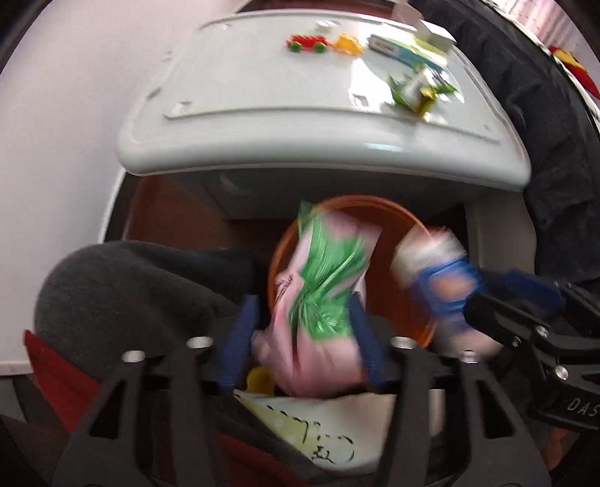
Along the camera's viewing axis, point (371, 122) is 23.2 centimeters out.
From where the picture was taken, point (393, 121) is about 23.4 centimeters away.
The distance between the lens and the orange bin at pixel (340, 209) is 31.0 centimeters.
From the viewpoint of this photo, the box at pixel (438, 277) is 15.8 centimeters away.
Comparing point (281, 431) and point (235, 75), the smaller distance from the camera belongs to point (281, 431).
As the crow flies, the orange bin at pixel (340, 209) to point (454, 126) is 20.9 centimeters.
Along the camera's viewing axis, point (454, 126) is 23.9 centimeters out.
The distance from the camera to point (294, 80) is 25.0 centimeters.
